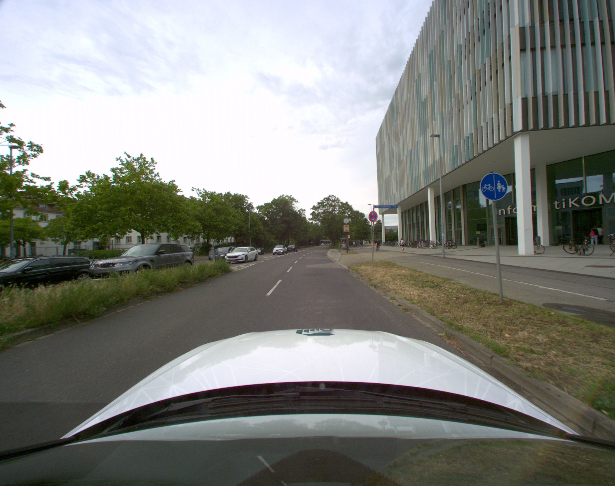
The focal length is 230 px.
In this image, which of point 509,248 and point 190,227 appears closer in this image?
point 509,248

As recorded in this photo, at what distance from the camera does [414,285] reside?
7.28 metres

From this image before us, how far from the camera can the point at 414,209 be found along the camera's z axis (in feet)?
160

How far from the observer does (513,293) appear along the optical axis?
589cm

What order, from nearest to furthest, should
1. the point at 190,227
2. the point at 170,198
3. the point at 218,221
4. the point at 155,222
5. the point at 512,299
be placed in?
the point at 512,299, the point at 155,222, the point at 170,198, the point at 190,227, the point at 218,221

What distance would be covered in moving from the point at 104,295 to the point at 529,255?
21.5m

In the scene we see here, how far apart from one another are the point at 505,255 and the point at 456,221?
17.3 m

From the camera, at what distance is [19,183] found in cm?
1542

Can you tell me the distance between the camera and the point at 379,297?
21.7 feet

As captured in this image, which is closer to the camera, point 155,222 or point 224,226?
point 155,222

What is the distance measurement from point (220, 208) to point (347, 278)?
3468 centimetres

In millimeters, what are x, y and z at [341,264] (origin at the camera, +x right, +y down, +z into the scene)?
(2357, 1740, 18185)

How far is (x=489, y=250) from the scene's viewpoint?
2087cm

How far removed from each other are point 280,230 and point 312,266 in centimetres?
4651

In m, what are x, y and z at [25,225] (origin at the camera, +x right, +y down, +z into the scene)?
(-38.36, -2.10, 30.78)

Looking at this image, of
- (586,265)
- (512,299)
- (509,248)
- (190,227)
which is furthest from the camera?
(190,227)

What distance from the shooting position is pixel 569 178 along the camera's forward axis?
91.9 ft

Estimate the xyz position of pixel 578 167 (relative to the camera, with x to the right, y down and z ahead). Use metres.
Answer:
(27.51, -7.55, 23.73)

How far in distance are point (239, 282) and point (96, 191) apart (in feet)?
78.0

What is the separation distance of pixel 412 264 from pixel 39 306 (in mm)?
15116

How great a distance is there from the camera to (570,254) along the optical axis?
46.1 ft

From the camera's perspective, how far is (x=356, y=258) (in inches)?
900

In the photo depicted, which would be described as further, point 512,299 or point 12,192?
point 12,192
